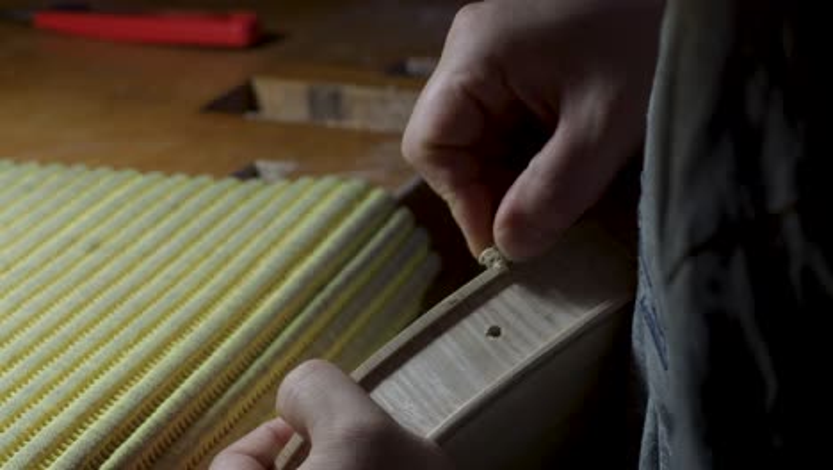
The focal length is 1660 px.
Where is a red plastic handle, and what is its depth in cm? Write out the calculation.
Location: (157, 27)
Edges: (32, 20), (258, 31)
Apparent size = sqrt((258 - 32)**2 + (31 - 20)**2) = 226 px
Physical size ~ 15.0 cm
Depth = focal length * physical size / apparent size = 1660 * 15.0 / 226 = 110.2 cm
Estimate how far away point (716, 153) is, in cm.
45.4
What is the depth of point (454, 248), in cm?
81.1
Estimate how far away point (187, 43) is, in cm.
109.6
